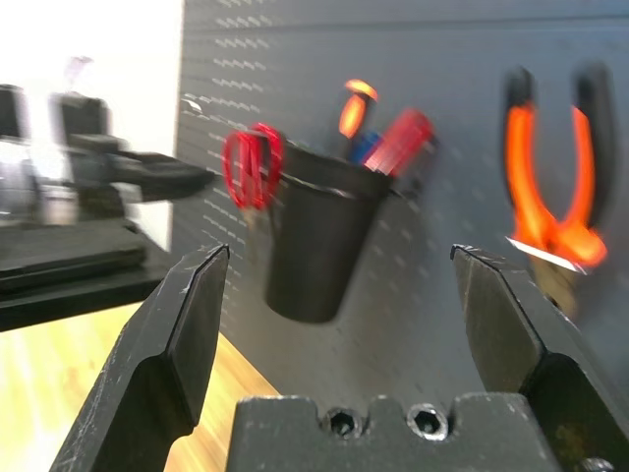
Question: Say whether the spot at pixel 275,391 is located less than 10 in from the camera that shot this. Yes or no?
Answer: No.

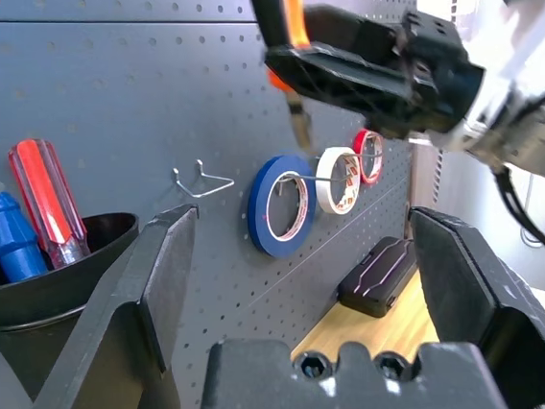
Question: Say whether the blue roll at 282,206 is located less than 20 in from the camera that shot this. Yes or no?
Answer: Yes.

